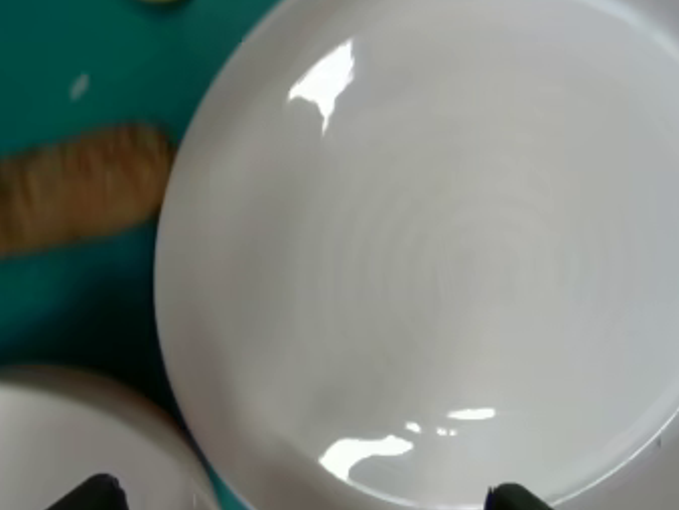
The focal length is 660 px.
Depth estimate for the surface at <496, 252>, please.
Along the camera's viewing axis, the surface at <496, 252> is 194mm out.

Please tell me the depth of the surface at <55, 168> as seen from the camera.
Measured from the camera, the surface at <55, 168> is 154mm away.

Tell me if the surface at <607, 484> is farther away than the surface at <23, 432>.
yes

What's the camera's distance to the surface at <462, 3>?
The surface at <462, 3> lies at roughly 175mm from the camera.

